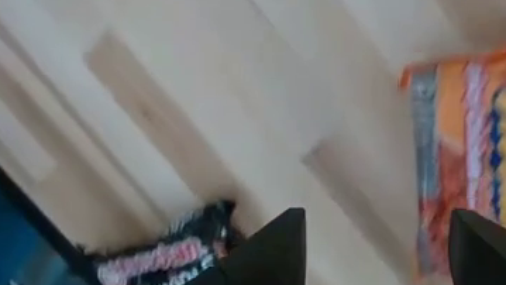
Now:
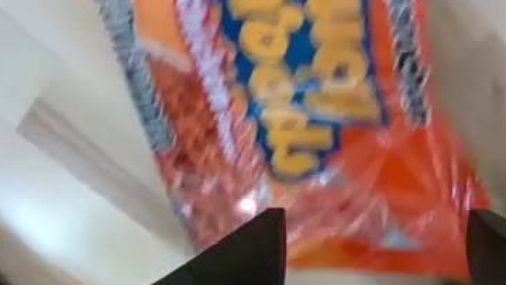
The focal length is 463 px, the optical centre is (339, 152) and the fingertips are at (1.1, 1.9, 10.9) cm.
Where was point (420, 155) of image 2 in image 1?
out of view
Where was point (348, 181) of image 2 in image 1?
out of view
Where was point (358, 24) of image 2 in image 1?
out of view
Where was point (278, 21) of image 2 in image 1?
out of view
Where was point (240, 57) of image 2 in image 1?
[494, 152]
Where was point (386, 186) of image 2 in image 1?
out of view
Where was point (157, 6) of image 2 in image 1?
[452, 116]
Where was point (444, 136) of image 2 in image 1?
out of view
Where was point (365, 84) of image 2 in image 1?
out of view
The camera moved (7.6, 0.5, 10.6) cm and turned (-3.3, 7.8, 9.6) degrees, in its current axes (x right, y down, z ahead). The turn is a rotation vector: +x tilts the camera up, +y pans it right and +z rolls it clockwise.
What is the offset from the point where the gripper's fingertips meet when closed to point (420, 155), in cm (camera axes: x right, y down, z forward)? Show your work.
In image 1: out of view, so can't triangulate
Depth by eye ≈ 13.9 cm
Right of the camera = (x - centre x) × depth / focal length = (420 - 339) × 13.9 / 463 = 2.4 cm
Down from the camera = (y - centre y) × depth / focal length = (155 - 152) × 13.9 / 463 = 0.1 cm
Offset = (right, down, depth) - fingertips = (2.4, 0.1, 13.9) - (1.1, 1.9, 10.9) = (1.3, -1.8, 3.0) cm
Between the fingers? no
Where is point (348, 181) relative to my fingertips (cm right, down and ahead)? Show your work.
In image 1: out of view, so can't triangulate
Depth by eye ≈ 14.7 cm
Right of the camera = (x - centre x) × depth / focal length = (348 - 339) × 14.7 / 463 = 0.3 cm
Down from the camera = (y - centre y) × depth / focal length = (181 - 152) × 14.7 / 463 = 0.9 cm
Offset = (right, down, depth) - fingertips = (0.3, 0.9, 14.7) - (1.1, 1.9, 10.9) = (-0.8, -1.0, 3.8) cm
Between the fingers? no
